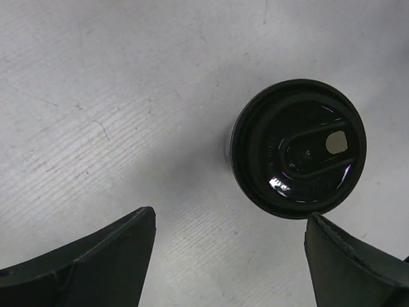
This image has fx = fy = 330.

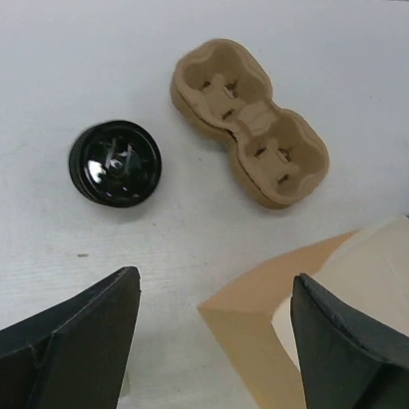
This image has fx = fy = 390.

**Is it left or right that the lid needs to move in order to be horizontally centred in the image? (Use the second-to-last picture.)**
Left.

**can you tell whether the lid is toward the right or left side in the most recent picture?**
Left.

